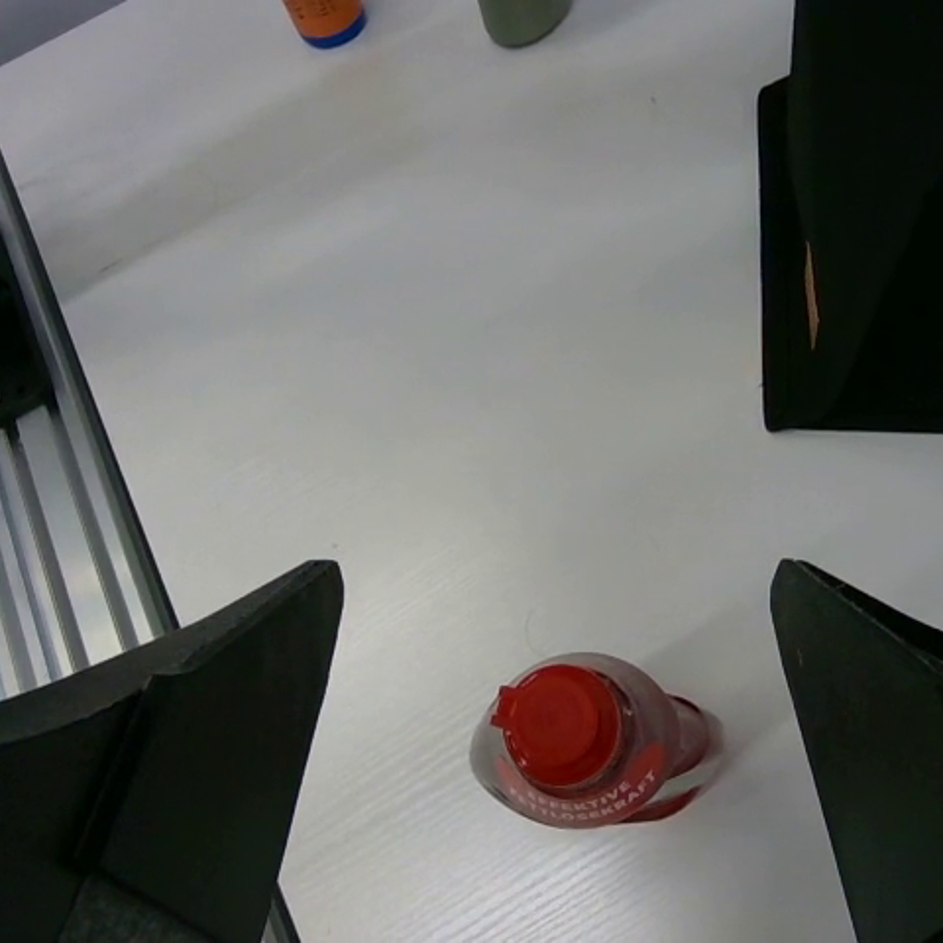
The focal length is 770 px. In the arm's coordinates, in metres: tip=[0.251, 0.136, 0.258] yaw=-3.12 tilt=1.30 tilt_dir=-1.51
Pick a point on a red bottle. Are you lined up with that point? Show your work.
Red bottle: pixel (582, 745)
Where the gripper would land if lowered straight down: (623, 731)
Error right in the picture ≈ 0.000 m
Error up in the picture ≈ -0.026 m
Picture right, in the arm's axes = (cos(yaw), sin(yaw)) = (cos(-3.12), sin(-3.12)) = (-1.000, -0.022)
Picture up, in the arm's axes = (-sin(yaw), cos(yaw)) = (0.022, -1.000)
Move = error right × picture right + error up × picture up = 0.000 × (-1.000, -0.022) + (-0.026) × (0.022, -1.000) = (-0.001, 0.026) m
Goal = tip + move = (0.251, 0.136) + (-0.001, 0.026) = (0.250, 0.162) m
Length of the move = √((-0.001)² + 0.026²) = 0.026 m
Lined up (within 0.02 m)? 0.026 ≥ 0.02, so no
